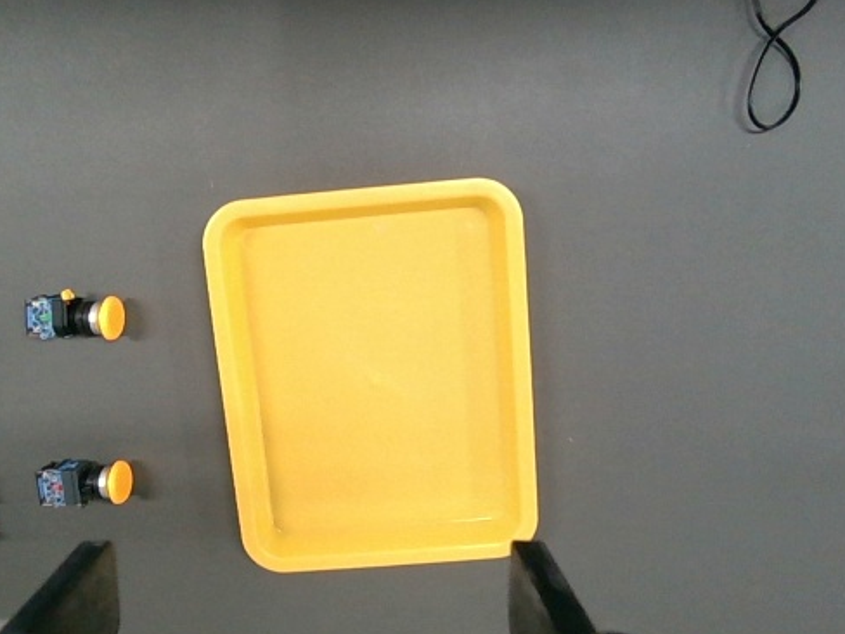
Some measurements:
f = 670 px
Judging by the image, how wide do you think the yellow tray is (millimetres)? Roughly is fine.
266
What is the distance between the camera and the yellow tray (millimetres)? Roughly is fine.
602
Let me check the distance from the yellow tray at (373, 371) to the orange-yellow buttons at (80, 319). In millimetres, please. Roughly is fine.
260
